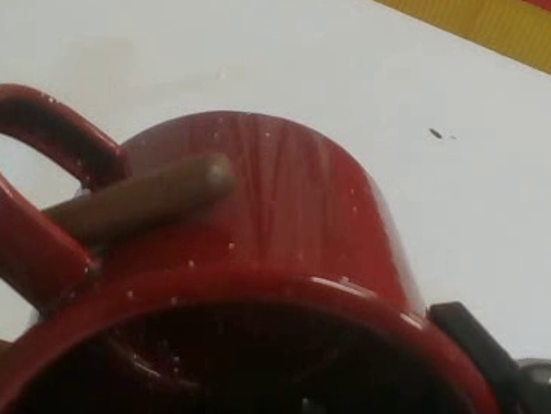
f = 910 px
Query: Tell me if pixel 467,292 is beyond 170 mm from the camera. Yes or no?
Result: Yes.
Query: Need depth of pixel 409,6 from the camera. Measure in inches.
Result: I'd say 34.2 in.
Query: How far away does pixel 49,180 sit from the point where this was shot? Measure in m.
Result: Approximately 0.407 m.
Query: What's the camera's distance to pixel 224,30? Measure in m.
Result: About 0.512 m.
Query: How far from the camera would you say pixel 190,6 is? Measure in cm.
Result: Approximately 52.1 cm.
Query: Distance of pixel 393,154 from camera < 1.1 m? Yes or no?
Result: Yes.
